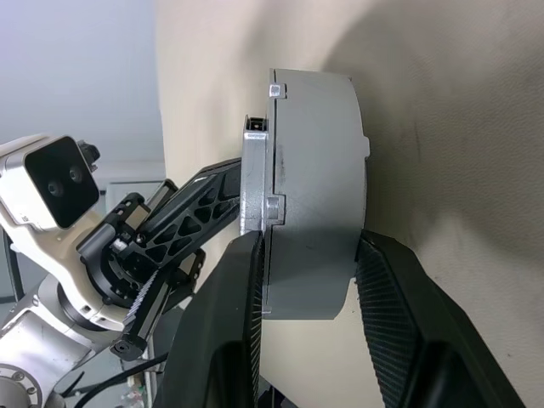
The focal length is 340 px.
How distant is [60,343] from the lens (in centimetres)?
19.8

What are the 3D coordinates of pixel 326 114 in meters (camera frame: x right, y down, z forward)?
(0.016, -0.025, 0.094)

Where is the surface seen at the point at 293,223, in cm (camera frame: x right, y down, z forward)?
(0.6, 0.5, 8.7)

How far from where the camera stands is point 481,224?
0.300 ft

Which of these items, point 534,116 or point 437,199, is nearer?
point 534,116

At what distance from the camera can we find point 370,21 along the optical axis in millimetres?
121

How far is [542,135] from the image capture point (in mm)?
76

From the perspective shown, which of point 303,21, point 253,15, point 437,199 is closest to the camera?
point 437,199

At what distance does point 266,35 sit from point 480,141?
0.504 ft

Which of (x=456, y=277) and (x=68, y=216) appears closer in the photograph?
(x=456, y=277)

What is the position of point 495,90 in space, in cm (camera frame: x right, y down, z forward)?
(5.7, -2.9, 8.3)

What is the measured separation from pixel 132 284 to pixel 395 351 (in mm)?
146

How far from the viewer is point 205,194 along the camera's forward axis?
6.11 inches

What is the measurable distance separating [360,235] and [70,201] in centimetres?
14.4

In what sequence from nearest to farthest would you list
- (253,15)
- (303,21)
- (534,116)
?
1. (534,116)
2. (303,21)
3. (253,15)

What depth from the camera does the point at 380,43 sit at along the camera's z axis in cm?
11.7

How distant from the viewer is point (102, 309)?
17.2cm

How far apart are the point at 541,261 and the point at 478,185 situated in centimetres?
2.3

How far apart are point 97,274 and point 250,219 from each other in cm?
11.3

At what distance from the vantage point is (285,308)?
102 millimetres

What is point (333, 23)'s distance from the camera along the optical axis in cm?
13.8

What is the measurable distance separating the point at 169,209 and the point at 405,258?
4.58 inches

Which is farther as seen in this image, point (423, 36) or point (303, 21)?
point (303, 21)
